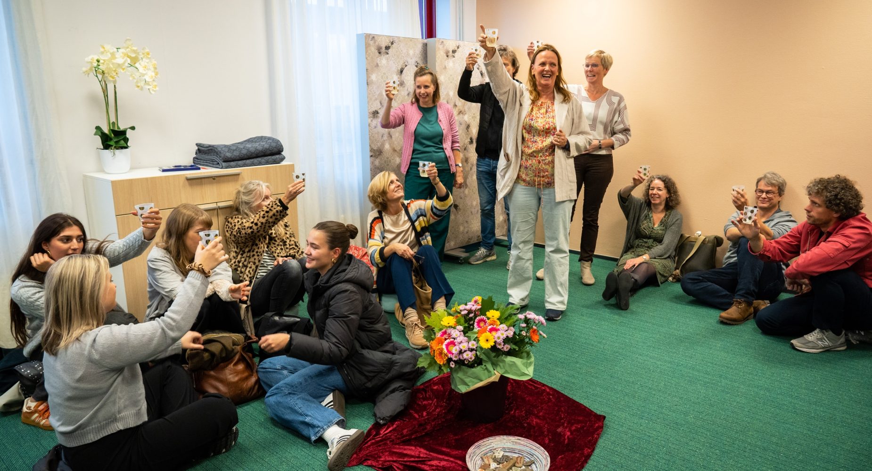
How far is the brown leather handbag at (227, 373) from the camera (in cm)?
265.6
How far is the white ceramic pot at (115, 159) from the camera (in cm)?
344.1
